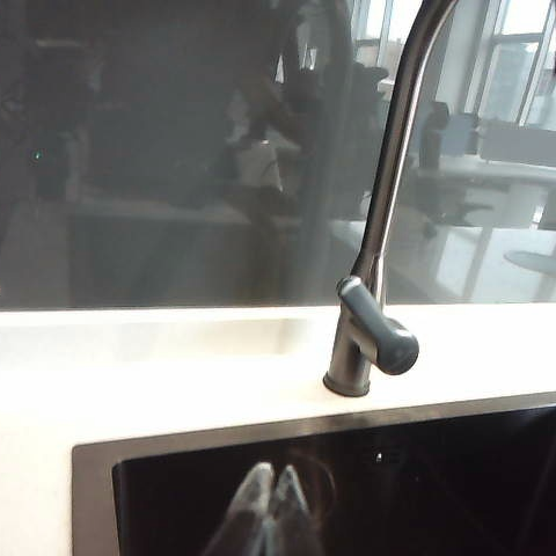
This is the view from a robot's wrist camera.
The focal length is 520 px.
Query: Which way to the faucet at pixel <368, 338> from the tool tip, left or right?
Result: right
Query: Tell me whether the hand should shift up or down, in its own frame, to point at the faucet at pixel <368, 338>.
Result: down
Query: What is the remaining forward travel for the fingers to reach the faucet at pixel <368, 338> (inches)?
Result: 11.7 inches
